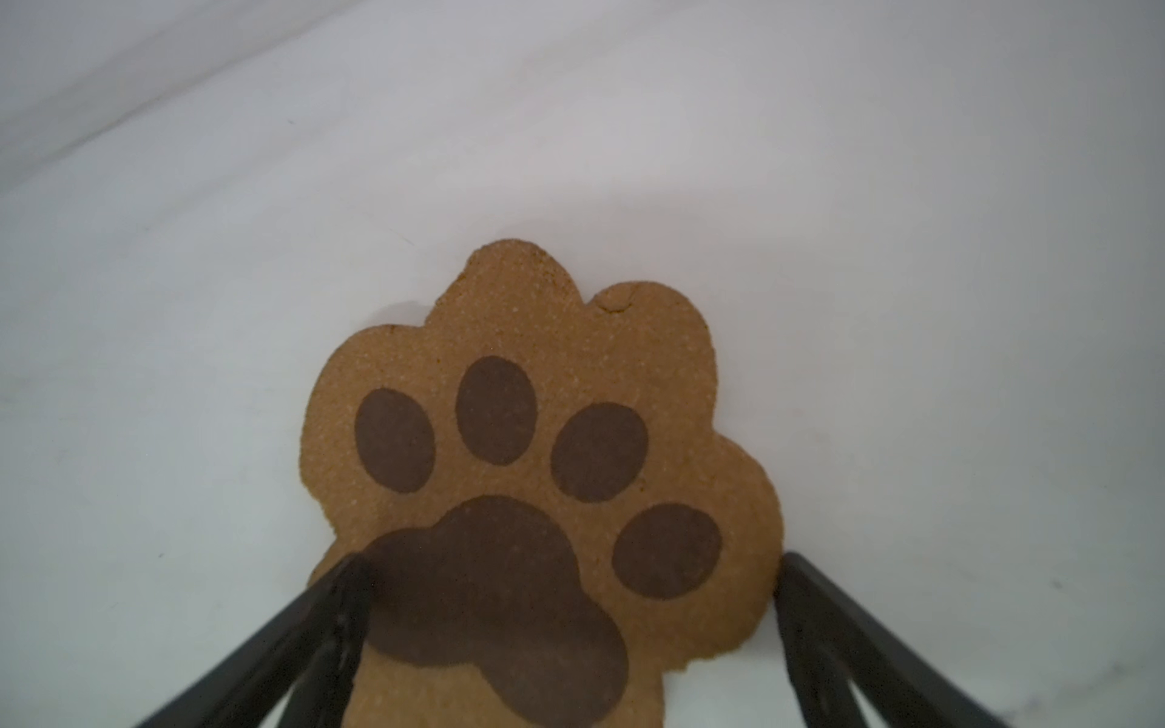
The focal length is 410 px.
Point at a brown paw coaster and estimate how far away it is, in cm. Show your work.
Location: (542, 472)
Edge pixels: (303, 483), (770, 483)
Size in the image = 770 − 303 = 467 px
Real size ≈ 11.0 cm
Depth = focal length × real size ÷ size in the image = 410 × 11.0 ÷ 467 = 9.7 cm
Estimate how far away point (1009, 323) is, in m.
0.098
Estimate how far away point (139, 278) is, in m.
0.115
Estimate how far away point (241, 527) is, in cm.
10.7
